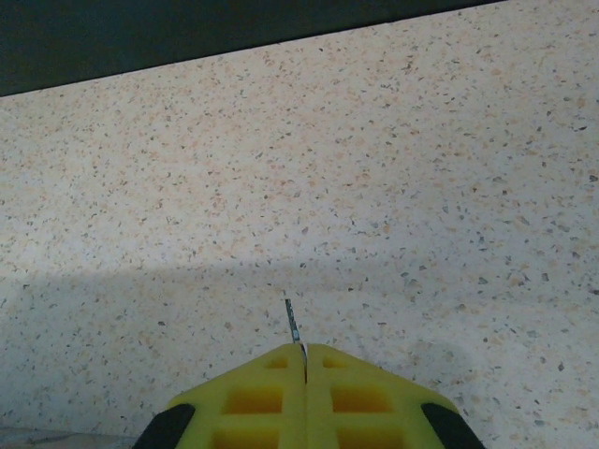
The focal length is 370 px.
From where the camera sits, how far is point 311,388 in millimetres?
69

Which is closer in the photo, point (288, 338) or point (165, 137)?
point (288, 338)

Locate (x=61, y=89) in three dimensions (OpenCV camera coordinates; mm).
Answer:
(-197, -114, 298)

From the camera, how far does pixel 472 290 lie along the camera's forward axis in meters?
0.155

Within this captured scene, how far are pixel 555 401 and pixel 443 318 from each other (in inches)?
1.86

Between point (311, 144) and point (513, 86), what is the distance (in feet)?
0.348

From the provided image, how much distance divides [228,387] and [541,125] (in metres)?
0.179

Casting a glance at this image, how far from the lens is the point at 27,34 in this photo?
255 millimetres

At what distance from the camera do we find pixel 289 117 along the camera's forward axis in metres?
0.217

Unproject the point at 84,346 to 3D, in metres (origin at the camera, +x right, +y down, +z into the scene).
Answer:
(-0.121, 0.066, 0.204)

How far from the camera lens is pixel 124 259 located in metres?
0.217

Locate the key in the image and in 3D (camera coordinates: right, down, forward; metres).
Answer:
(292, 320), at (-0.004, 0.043, 0.170)

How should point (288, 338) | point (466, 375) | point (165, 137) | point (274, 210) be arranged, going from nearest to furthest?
1. point (466, 375)
2. point (288, 338)
3. point (274, 210)
4. point (165, 137)

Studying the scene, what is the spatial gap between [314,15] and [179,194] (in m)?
0.136

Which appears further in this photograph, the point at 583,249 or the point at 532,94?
the point at 532,94

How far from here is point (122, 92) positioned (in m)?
0.273

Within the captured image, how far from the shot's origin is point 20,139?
29.1 cm

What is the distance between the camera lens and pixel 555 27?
0.607 feet
